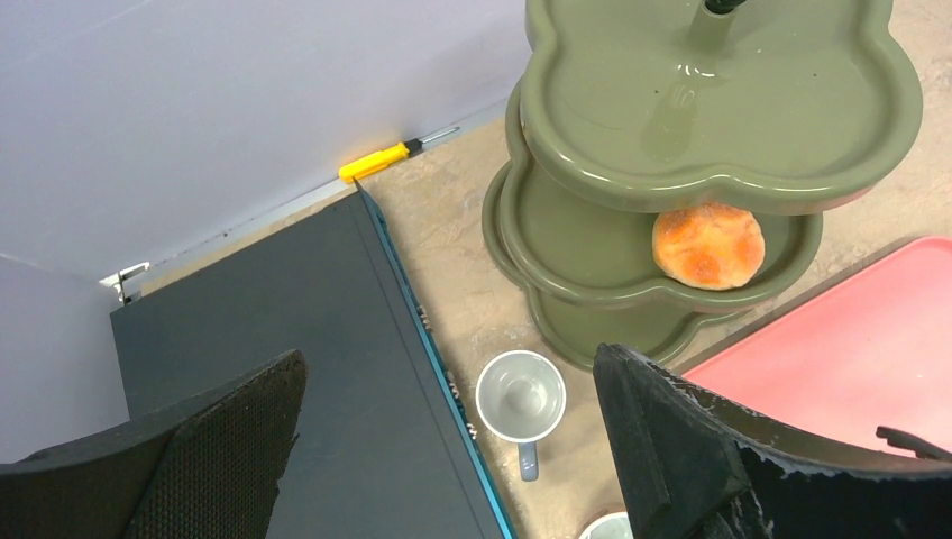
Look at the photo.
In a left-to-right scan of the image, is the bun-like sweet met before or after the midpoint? After
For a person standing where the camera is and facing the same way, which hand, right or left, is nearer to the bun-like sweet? Right
